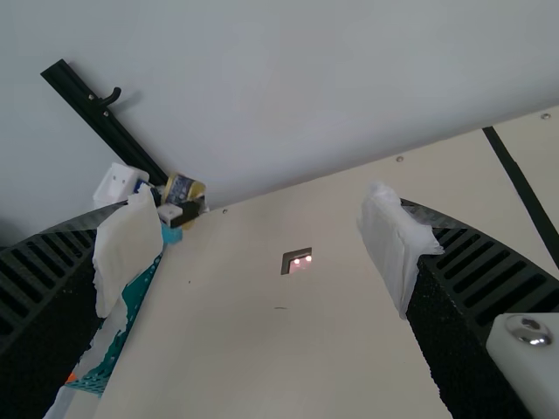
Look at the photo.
**Question:** Which is farther from the spot the photo was taken from, the spot at (231, 160) or the spot at (387, 158)?
(A) the spot at (231, 160)
(B) the spot at (387, 158)
**Answer:** (A)

**Question:** How far back from the lens is the spot at (504, 191)?
(A) 55 cm
(B) 114 cm
(C) 165 cm
(D) 79 cm
**Answer:** (A)

**Question:** Now determine: the spot at (252, 360) or the spot at (287, 161), which is farther from the camera?
(A) the spot at (287, 161)
(B) the spot at (252, 360)
**Answer:** (A)

**Question:** In this picture, how far from the camera is the spot at (154, 139)?
(A) 53 cm
(B) 132 cm
(C) 83 cm
**Answer:** (C)

